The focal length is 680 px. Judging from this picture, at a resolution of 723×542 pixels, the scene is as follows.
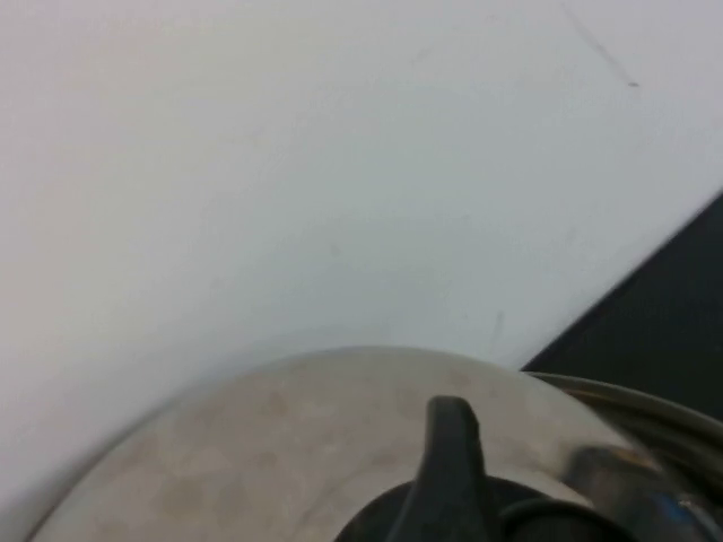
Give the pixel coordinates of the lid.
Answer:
(284, 453)

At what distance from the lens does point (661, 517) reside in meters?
0.078
